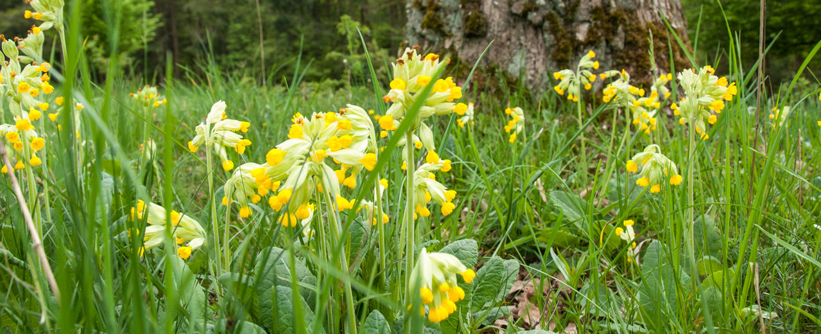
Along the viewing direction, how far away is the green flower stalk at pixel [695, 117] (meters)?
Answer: It's about 0.463m away.
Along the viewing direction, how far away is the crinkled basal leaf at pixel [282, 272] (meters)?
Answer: It's about 0.364m away.
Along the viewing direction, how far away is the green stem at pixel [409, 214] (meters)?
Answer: It's about 0.285m away.
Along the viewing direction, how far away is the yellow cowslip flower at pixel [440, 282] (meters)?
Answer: It's about 0.266m away.
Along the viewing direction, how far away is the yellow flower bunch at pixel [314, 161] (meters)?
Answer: It's about 0.287m away.
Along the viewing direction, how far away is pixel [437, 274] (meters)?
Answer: It's about 0.265m away.
